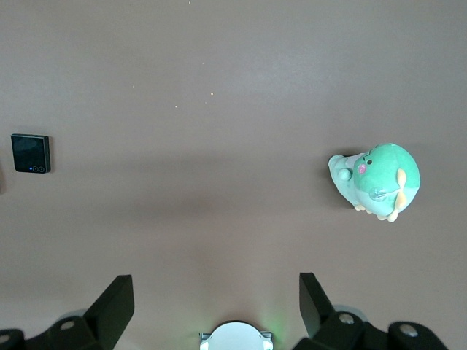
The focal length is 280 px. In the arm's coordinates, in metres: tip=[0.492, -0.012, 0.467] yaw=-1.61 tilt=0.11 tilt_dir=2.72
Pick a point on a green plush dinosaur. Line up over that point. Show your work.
Green plush dinosaur: pixel (379, 180)
Where the gripper would land: (236, 157)
Gap right in the picture ≈ 0.235 m
Gap up in the picture ≈ -0.013 m
Picture right, in the arm's axes = (cos(yaw), sin(yaw)) = (cos(-1.61), sin(-1.61)) = (-0.039, -0.999)
Picture up, in the arm's axes = (-sin(yaw), cos(yaw)) = (0.999, -0.039)
Move = gap right × picture right + gap up × picture up = 0.235 × (-0.039, -0.999) + (-0.013) × (0.999, -0.039) = (-0.022, -0.234) m
Target = tip + move = (0.492, -0.012) + (-0.022, -0.234) = (0.470, -0.246) m
Length of the move = √((-0.022)² + (-0.234)²) = 0.235 m
Lined up already (within 0.02 m)? 0.235 ≥ 0.02, so no
